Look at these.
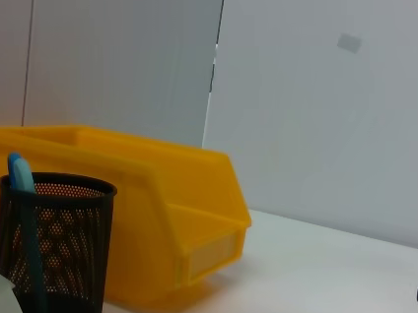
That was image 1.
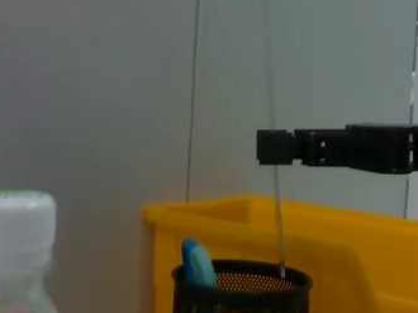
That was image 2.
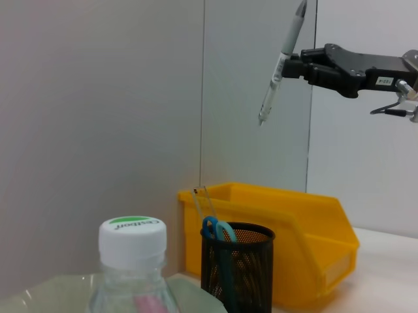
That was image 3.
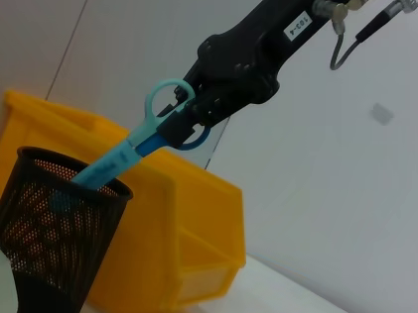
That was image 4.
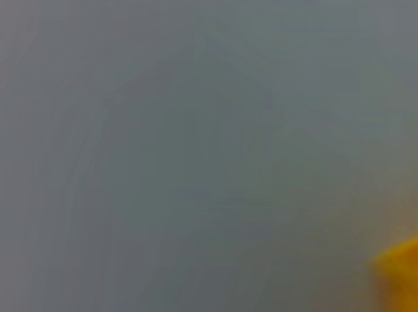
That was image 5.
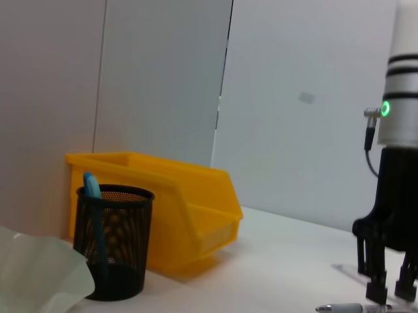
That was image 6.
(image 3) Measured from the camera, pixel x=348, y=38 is 87.0 centimeters away.
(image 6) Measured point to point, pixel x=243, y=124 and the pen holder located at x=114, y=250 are 57.4 centimeters apart.
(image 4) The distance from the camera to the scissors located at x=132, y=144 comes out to 39.7 centimeters.
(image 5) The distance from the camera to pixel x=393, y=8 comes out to 40.2 centimeters.
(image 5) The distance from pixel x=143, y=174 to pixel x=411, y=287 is 19.4 centimeters.
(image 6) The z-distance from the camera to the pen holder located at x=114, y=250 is 41.0 centimeters.
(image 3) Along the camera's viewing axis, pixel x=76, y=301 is 40.9 centimeters out.
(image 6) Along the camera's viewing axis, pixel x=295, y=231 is 76.9 centimeters out.
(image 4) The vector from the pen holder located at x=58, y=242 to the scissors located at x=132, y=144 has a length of 8.0 centimeters.
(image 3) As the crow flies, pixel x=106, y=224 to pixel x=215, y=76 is 46.4 centimeters.
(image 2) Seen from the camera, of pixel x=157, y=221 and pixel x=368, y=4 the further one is pixel x=368, y=4.
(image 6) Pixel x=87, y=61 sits 55.4 centimeters from the camera.
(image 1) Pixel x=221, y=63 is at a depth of 93.2 centimeters.
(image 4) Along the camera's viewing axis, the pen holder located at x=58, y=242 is 37.9 centimeters out.
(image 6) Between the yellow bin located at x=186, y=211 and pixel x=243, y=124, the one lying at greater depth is pixel x=243, y=124.
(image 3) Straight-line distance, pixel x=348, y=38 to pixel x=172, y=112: 51.7 centimeters.
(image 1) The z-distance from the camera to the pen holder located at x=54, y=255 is 39.9 centimeters.
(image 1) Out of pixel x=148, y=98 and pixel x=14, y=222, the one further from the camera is pixel x=148, y=98.
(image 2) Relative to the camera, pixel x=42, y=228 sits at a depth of 21.1 centimeters.
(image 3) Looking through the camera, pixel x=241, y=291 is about 41.9 centimeters away.
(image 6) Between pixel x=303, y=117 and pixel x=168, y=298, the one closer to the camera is pixel x=168, y=298.
